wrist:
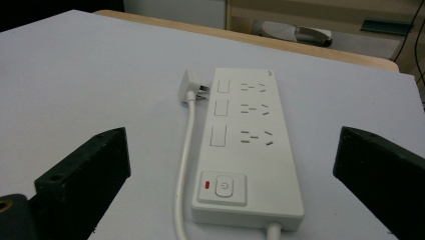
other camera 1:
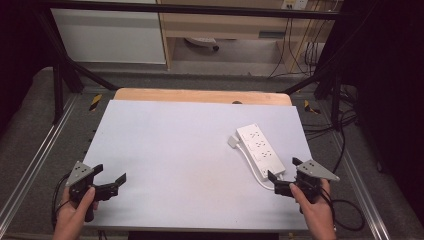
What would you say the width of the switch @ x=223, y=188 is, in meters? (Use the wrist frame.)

~0.013 metres

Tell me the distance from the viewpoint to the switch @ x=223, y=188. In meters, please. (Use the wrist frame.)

~0.171 metres

